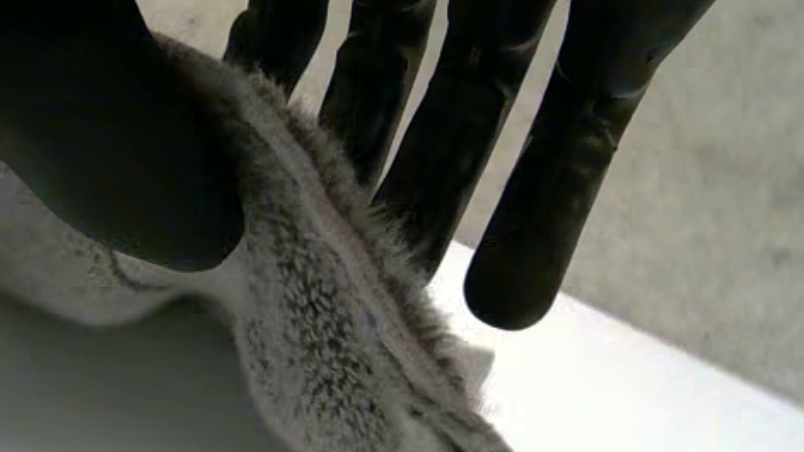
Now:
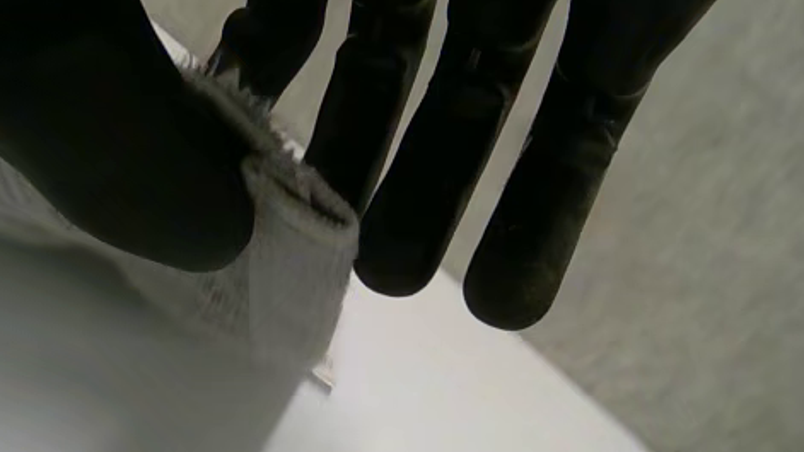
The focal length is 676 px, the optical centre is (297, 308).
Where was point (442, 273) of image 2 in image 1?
[648, 336]
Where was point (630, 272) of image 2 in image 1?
out of view
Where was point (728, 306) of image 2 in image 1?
out of view
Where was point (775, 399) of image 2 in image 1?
out of view
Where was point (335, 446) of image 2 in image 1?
out of view
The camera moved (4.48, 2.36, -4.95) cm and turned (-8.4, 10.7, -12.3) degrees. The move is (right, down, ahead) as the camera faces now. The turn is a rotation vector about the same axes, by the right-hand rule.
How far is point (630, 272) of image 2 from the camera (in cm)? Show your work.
In image 1: out of view, so can't triangulate
Depth ≈ 63.1 cm
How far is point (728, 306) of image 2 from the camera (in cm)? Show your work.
In image 1: out of view, so can't triangulate
Depth ≈ 60.7 cm
